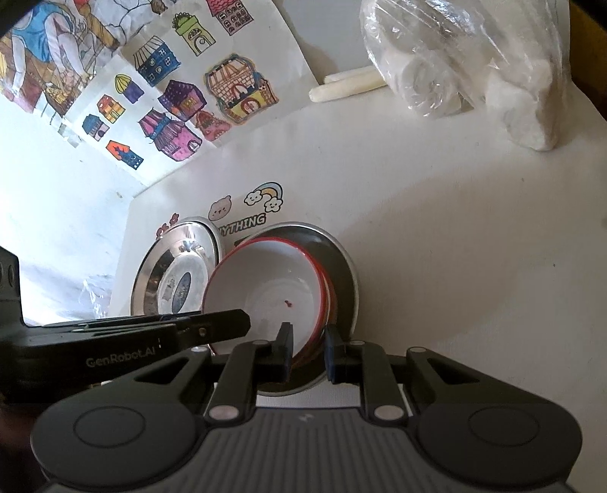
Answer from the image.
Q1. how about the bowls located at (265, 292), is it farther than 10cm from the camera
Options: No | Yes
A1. Yes

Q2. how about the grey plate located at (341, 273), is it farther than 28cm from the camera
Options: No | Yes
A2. No

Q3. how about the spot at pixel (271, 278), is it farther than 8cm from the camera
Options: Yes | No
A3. Yes

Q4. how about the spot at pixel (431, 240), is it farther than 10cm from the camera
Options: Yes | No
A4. Yes

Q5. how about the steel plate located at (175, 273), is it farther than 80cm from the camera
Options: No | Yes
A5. No

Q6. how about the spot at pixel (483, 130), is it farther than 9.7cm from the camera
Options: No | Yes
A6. Yes

